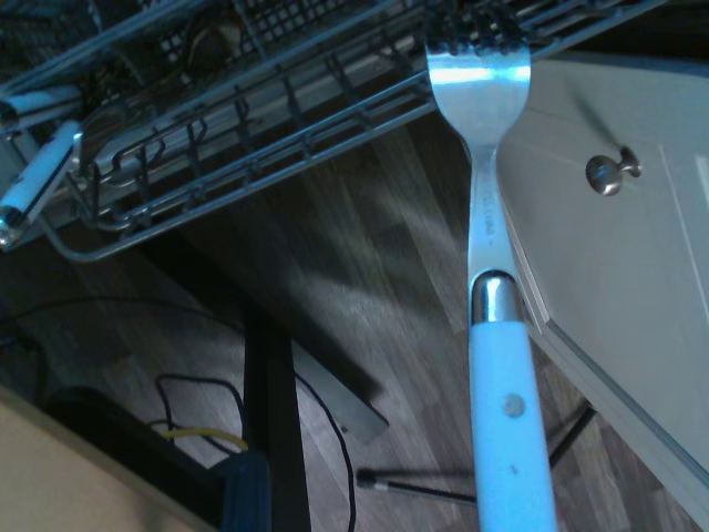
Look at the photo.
| depth to the floor at pixel (366, 278) | 124 cm. |
| depth to pixel (571, 395) | 144 cm. |
| depth of pixel (443, 208) | 121 cm. |
| foreground pick, pixel (369, 202) vs pixel (438, 392) | Pixel (369, 202). |
| viewer distance to pixel (219, 360) | 124 cm. |
